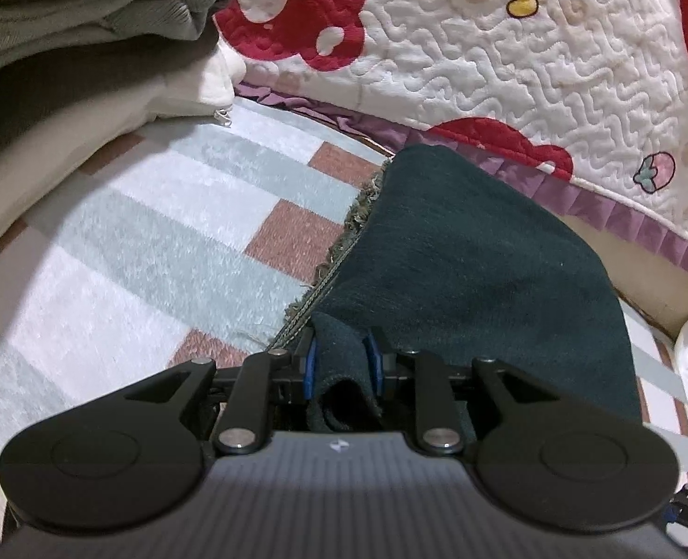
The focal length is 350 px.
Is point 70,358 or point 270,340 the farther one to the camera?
point 270,340

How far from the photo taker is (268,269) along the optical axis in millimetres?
214

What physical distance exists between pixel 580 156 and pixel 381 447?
44.2 cm

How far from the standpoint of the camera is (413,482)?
5.3cm

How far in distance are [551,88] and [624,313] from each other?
0.355 metres

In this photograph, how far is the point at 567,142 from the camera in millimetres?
338

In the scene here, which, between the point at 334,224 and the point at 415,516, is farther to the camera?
the point at 334,224

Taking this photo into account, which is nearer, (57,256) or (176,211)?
(57,256)

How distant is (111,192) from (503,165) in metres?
0.409

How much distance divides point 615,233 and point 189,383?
53.4 cm

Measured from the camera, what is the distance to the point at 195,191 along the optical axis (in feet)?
0.760

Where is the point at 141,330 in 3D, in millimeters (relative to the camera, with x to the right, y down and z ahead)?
(-102, 27, 154)

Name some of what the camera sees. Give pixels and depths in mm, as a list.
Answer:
- quilted bear-print bedspread (544, 61): 287 mm
- checked rug (156, 248): 189 mm

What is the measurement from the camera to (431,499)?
4.8cm

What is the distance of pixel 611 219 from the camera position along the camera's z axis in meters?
0.377

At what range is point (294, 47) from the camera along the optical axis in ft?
1.131

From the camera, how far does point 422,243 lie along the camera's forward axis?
171 mm

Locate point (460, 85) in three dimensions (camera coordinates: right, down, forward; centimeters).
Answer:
(13.3, -21.5, 33.4)
